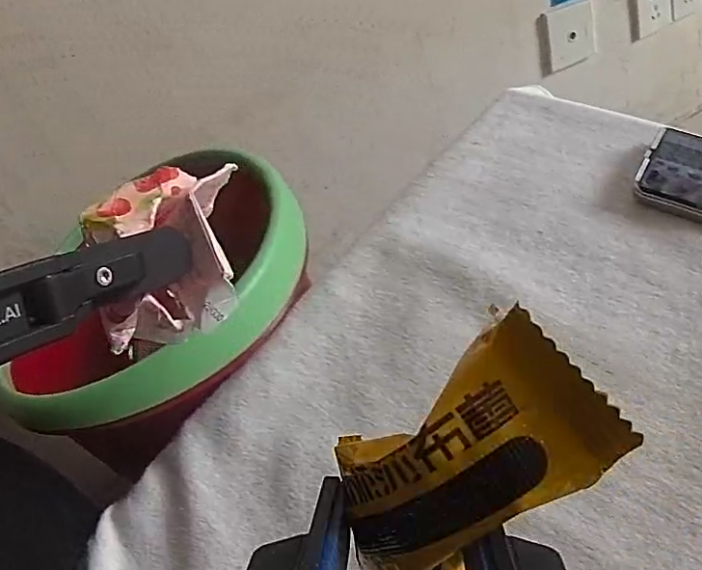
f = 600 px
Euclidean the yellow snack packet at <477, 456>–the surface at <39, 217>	21.6 inches
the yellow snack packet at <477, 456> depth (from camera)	3.4 inches
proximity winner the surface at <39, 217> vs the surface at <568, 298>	the surface at <568, 298>
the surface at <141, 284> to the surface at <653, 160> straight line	11.7 inches
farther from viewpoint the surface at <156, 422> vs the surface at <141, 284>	the surface at <156, 422>
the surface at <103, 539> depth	10.8 inches
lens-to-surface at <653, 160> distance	12.7 inches
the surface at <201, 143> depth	22.2 inches
